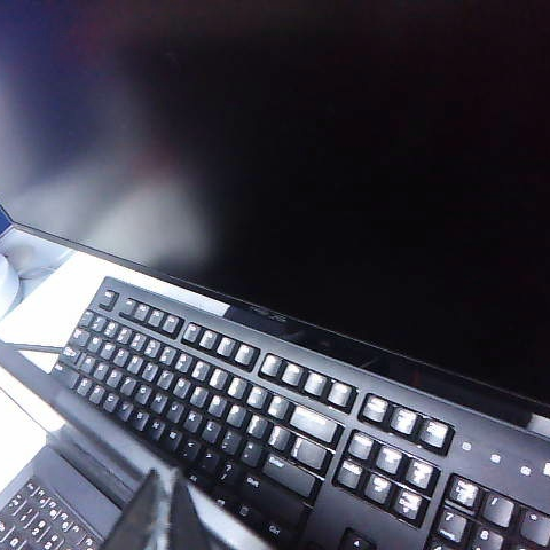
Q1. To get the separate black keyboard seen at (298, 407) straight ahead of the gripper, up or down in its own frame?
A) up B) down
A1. B

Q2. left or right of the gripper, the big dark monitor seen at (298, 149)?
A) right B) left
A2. A

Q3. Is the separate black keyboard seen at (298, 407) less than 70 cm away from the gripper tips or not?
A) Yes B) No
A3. A

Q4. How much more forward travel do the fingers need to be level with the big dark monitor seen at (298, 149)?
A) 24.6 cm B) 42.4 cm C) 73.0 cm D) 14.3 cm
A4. D

